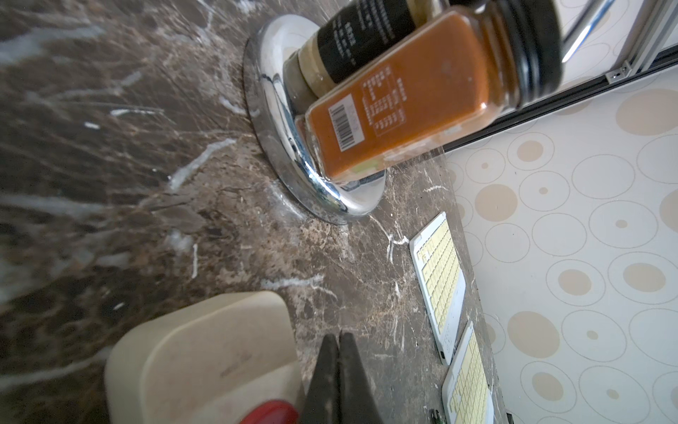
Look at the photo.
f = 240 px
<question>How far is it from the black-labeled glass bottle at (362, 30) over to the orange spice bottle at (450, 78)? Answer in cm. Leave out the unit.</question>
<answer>5.6</answer>
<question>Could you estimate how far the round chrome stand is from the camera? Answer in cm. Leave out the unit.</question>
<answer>13.0</answer>
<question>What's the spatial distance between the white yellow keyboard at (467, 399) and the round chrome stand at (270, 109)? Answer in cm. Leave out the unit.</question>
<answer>40.9</answer>
